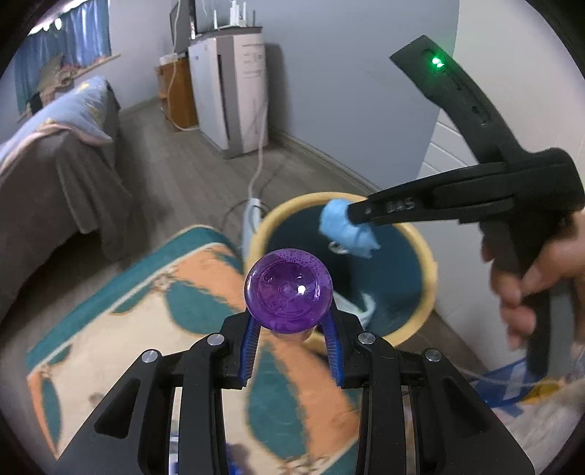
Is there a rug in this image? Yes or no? yes
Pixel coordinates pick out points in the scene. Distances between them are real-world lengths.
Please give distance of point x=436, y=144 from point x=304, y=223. about 29.0 centimeters
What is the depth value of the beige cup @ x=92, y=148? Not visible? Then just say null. null
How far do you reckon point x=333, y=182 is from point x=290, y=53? about 57.0 centimeters
